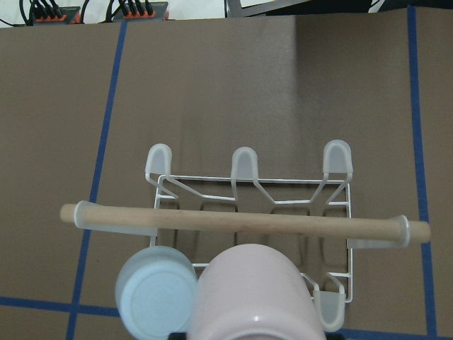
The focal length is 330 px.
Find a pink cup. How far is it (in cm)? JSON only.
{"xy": [252, 295], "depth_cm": 14.0}
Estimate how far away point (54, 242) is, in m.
0.417
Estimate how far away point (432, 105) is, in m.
0.398
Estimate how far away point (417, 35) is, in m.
0.424
